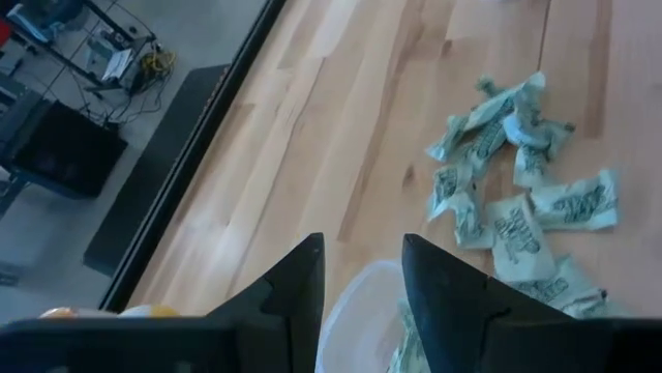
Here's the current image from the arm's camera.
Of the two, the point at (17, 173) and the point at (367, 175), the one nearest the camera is the point at (367, 175).
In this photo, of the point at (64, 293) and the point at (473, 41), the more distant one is the point at (64, 293).
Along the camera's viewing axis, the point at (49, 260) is 220 cm out.
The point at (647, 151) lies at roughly 21 cm from the camera.
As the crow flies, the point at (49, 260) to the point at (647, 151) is 293 cm.
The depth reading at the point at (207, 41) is 259 cm.
